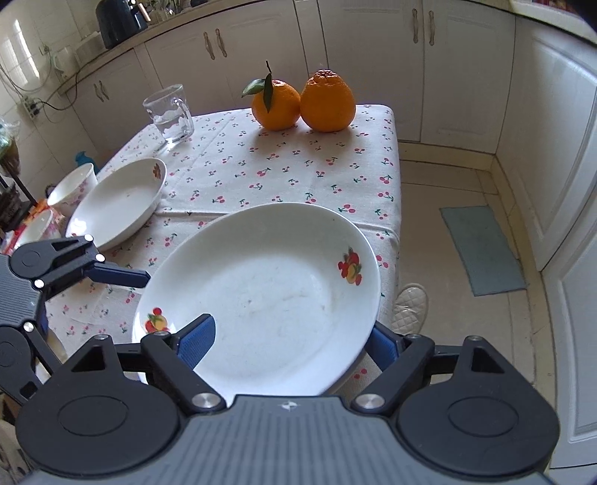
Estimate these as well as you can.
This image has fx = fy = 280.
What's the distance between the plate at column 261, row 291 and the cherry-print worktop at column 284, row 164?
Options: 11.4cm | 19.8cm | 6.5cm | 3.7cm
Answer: 19.8cm
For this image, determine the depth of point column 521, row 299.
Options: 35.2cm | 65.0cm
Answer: 65.0cm
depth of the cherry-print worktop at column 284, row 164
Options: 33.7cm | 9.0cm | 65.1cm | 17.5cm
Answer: 33.7cm
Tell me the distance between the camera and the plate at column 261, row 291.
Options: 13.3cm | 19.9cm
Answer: 19.9cm
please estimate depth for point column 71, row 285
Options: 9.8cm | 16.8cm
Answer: 16.8cm
